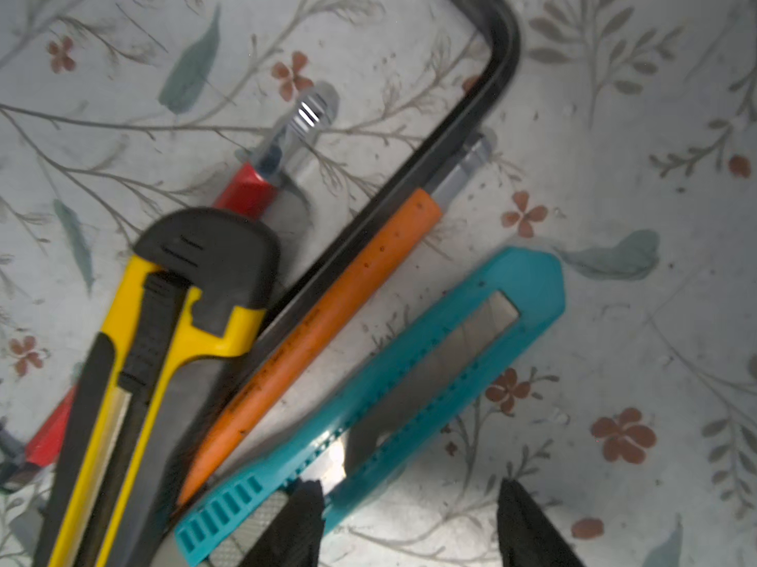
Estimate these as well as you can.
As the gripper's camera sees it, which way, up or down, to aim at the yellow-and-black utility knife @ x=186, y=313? Up.
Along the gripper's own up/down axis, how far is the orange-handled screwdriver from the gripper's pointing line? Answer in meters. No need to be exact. Up by 0.06 metres.
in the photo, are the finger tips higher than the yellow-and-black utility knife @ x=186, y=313 No.
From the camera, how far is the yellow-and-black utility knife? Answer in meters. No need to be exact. About 0.09 metres.
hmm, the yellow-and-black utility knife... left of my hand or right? Left.
